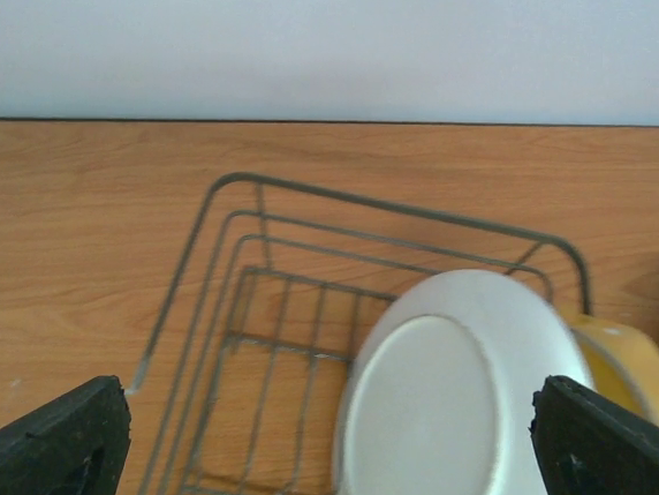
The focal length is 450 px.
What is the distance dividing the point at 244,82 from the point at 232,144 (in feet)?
0.202

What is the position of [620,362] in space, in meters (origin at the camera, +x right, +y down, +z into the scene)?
(0.143, 0.057, 0.223)

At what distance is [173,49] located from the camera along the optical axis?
387 mm

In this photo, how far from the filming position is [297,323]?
380 mm

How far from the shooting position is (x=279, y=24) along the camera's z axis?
1.222ft

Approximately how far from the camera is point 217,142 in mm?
450

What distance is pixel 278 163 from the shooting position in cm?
44.7

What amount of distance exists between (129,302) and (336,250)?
0.182m

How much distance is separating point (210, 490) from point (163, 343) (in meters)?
0.116

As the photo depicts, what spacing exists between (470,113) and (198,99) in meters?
0.286

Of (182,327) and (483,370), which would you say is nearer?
(483,370)

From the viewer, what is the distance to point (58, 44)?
375 millimetres

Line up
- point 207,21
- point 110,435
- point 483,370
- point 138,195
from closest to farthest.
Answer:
point 110,435 < point 483,370 < point 207,21 < point 138,195

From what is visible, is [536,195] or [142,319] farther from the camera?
[536,195]

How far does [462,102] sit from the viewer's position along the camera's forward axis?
46.8 centimetres

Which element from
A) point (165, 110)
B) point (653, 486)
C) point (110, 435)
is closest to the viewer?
point (653, 486)

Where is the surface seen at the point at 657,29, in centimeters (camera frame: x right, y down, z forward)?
(29.3, -19.5, 39.9)

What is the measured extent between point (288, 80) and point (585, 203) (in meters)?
0.325

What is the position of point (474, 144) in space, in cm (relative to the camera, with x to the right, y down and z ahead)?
(15.4, -11.0, 48.0)

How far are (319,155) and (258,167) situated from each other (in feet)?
0.207

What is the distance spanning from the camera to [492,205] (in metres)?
0.449

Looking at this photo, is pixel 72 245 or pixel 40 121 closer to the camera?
pixel 72 245

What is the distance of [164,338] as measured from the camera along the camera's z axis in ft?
1.192
